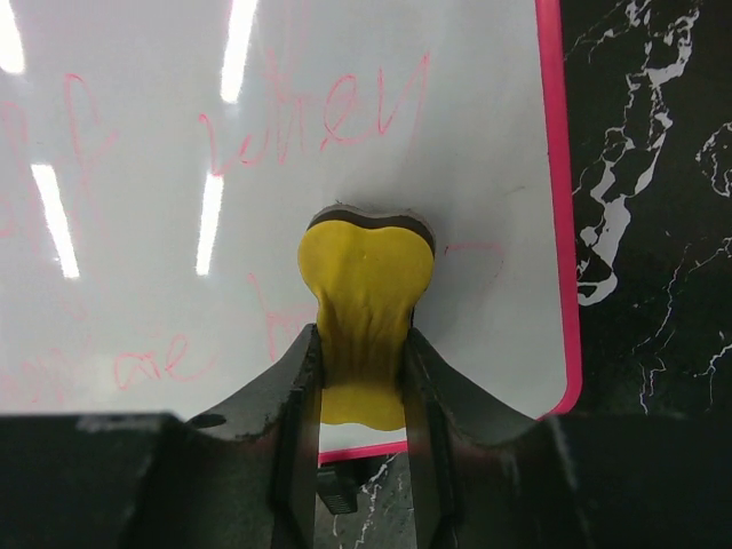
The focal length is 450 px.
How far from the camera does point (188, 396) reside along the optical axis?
0.198 metres

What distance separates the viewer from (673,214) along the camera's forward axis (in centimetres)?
19.0

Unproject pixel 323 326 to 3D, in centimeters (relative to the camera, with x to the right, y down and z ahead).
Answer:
(-1.3, 1.3, 12.3)

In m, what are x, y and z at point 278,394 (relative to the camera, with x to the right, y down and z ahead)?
(-0.019, 0.023, 0.092)

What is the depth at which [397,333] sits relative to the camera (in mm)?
122

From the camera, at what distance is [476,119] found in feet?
0.450

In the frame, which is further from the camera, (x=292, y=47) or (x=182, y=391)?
(x=182, y=391)

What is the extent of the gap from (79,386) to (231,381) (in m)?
0.074

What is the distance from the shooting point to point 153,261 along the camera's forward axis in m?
0.171

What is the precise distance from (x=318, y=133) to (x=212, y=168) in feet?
0.131

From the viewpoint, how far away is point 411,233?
0.367ft

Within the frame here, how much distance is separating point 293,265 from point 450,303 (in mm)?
60

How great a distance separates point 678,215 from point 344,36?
0.158 metres

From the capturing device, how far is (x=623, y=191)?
0.197m

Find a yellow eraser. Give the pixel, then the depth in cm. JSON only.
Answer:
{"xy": [364, 297], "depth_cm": 11.8}

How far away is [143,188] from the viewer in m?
0.158

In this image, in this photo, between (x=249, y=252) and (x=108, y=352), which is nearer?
(x=249, y=252)

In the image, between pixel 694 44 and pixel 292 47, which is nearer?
pixel 292 47
